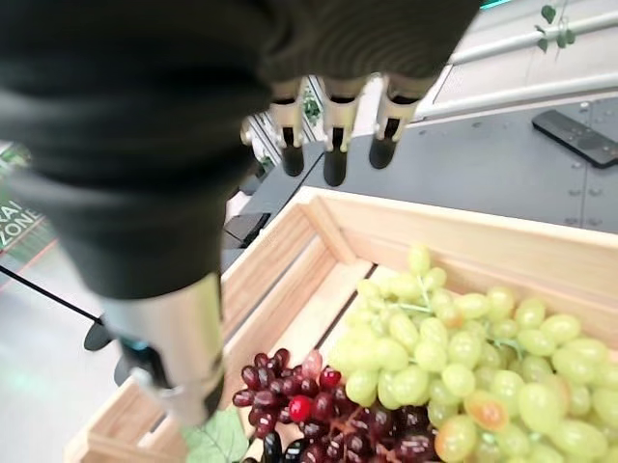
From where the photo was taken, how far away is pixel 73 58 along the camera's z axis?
4.5 cm

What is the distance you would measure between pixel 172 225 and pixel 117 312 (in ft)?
0.093

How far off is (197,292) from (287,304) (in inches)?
12.01

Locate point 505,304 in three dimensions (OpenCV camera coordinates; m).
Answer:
(0.157, 0.044, 0.228)

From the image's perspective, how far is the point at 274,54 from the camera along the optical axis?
0.226 ft

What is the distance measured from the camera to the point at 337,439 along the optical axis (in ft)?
0.816

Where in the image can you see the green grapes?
[454, 356]

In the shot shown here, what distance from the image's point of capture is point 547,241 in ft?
0.623

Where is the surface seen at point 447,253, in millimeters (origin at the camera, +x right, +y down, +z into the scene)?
(131, 6, 264)

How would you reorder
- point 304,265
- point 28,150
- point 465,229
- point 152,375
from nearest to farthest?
point 28,150, point 152,375, point 465,229, point 304,265

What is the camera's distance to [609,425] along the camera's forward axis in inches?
6.41

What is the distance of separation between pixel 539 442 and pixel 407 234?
17.3 centimetres

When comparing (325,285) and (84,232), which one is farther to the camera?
(325,285)

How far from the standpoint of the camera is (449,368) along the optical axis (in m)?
0.199

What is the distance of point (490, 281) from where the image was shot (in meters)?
0.250

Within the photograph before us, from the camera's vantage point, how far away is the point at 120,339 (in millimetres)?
84

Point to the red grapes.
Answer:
(290,386)

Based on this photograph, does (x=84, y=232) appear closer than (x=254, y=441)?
Yes

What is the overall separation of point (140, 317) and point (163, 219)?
2.7cm
